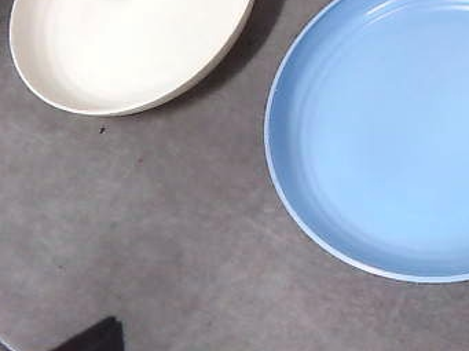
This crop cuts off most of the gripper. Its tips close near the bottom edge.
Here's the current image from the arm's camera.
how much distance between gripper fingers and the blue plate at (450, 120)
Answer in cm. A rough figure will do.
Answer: My estimate: 26 cm.
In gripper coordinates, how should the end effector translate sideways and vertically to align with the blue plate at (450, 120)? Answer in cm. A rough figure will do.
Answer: You'd move 8 cm to the right and 2 cm down.
